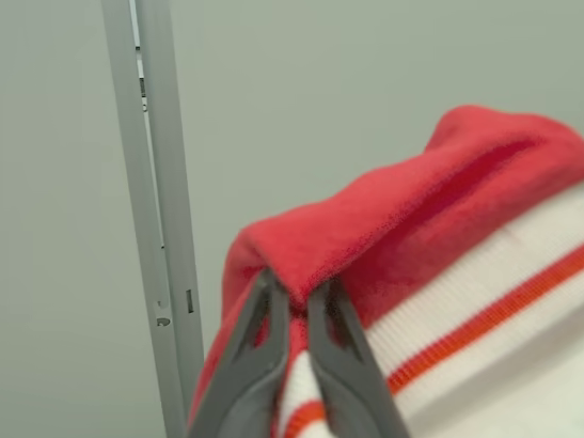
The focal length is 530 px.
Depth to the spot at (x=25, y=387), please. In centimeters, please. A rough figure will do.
The camera is 58 centimeters from the spot at (x=25, y=387).
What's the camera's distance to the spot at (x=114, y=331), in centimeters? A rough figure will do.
64 centimeters or so.
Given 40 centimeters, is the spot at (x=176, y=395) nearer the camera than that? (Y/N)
N.
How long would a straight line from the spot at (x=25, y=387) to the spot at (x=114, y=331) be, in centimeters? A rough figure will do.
Around 12 centimeters, point to point.
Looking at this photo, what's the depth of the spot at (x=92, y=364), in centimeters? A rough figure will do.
It's roughly 63 centimeters from the lens.
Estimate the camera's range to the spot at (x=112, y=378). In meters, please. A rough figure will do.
Somewhere near 0.65 meters.
